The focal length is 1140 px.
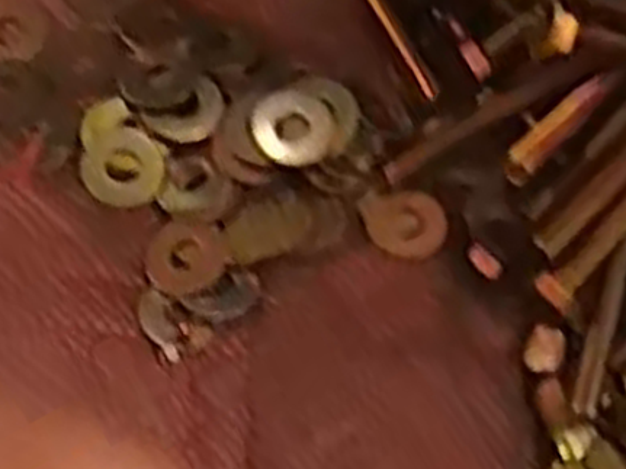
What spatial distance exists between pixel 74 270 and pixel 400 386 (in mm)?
100

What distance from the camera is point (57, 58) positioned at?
0.358 metres

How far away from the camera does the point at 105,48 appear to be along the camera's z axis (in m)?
0.359

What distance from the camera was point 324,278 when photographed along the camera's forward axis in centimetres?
33.9

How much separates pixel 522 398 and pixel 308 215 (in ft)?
0.272

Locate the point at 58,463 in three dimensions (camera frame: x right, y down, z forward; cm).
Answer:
(-5.4, 4.8, 23.3)

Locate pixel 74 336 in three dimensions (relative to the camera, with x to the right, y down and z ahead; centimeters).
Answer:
(-6.8, 2.9, 31.8)

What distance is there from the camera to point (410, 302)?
0.338m

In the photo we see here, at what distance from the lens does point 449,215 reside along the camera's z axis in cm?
35.1

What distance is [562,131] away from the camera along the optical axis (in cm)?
34.3

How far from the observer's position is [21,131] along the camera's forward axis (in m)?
0.342

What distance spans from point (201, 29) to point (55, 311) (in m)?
0.103

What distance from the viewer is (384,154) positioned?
1.172 feet

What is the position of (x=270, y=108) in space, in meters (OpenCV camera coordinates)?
(-0.013, -0.038, 0.351)

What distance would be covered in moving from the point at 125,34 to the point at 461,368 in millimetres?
146

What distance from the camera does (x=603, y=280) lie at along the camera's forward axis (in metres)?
0.333

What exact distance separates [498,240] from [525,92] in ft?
0.154

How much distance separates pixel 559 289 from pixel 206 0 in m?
0.144
